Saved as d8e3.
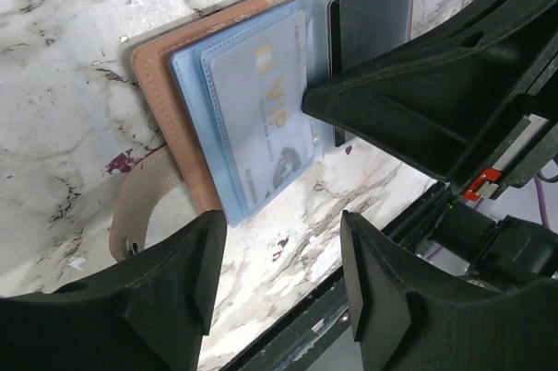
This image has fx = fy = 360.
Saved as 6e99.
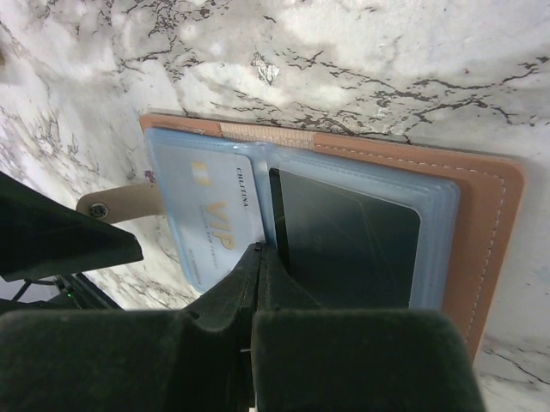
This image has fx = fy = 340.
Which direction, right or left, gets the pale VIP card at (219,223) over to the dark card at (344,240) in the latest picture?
Right

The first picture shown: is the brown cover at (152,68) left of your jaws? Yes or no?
Yes

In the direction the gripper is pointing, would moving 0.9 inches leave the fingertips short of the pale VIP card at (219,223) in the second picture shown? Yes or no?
No

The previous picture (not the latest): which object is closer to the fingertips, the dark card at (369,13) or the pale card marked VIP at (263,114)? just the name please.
The pale card marked VIP

